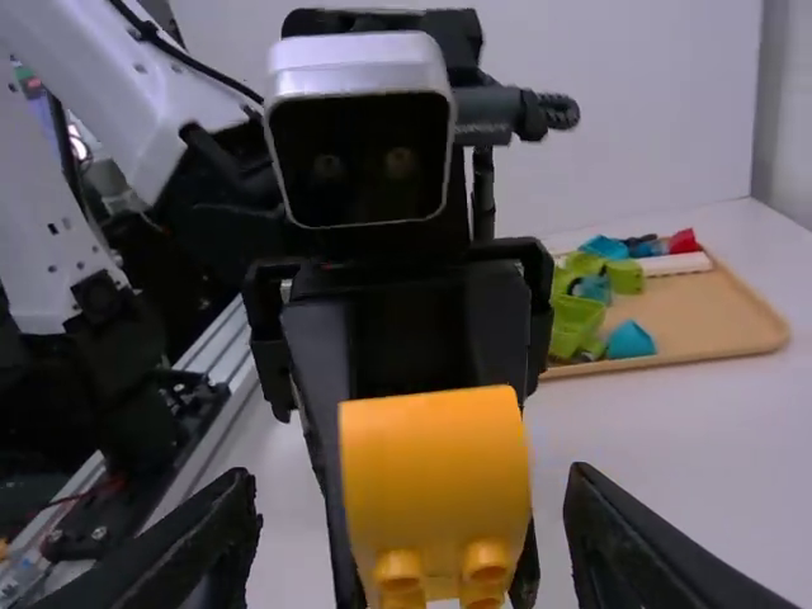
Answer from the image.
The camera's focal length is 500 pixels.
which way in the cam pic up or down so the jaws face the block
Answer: Up.
